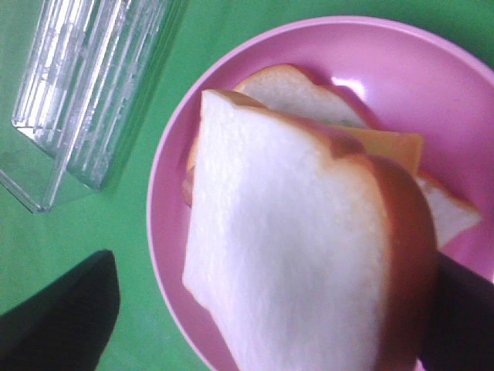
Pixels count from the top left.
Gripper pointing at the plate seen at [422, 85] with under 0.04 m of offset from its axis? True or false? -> False
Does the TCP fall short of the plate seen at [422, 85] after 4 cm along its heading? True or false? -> True
